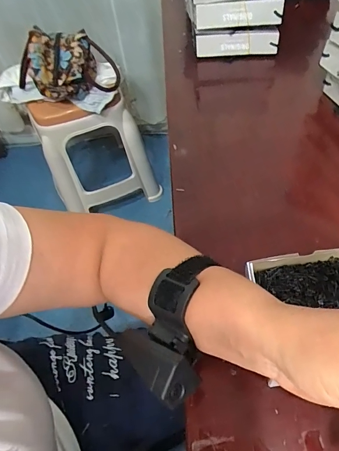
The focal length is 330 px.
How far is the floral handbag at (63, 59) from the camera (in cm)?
95.2
